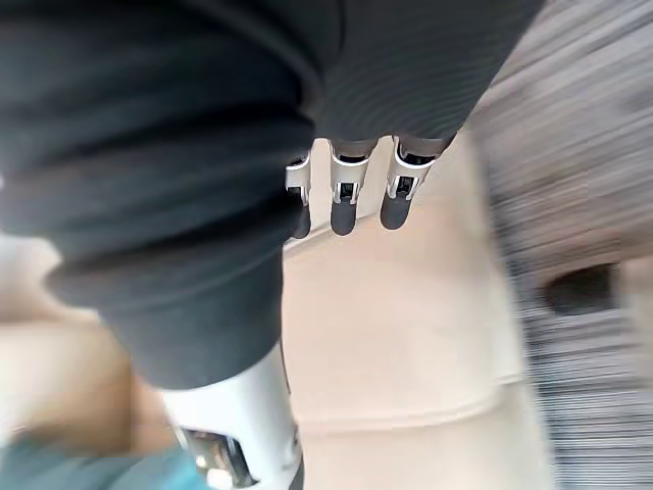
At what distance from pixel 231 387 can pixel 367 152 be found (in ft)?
0.375

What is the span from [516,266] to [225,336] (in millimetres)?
588

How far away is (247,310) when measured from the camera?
0.065 metres

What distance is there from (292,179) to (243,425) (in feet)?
0.280

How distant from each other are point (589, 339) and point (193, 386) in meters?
0.593

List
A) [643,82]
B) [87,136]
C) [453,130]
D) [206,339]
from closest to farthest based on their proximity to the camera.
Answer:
[87,136]
[206,339]
[453,130]
[643,82]

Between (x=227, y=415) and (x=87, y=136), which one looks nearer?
(x=87, y=136)

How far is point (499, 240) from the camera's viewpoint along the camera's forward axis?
1.807ft

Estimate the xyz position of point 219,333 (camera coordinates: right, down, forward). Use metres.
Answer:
(-0.020, 0.015, 0.063)

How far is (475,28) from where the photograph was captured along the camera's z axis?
6.4 cm

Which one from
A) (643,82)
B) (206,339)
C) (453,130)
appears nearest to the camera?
(206,339)

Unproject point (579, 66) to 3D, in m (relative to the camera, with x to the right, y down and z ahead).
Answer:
(0.418, -0.305, 0.491)

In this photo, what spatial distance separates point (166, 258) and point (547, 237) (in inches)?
23.82

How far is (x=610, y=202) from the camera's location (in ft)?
1.504

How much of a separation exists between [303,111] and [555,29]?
0.701m

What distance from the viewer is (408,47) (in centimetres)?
6.3

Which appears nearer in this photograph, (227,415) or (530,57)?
(227,415)

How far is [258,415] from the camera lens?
78mm

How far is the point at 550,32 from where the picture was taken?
52.0 cm

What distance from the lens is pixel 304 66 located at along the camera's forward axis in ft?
0.178

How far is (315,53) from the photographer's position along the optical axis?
0.054m

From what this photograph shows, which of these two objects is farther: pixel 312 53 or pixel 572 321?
pixel 572 321

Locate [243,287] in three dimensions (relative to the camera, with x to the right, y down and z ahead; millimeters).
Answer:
(-15, 6, 62)
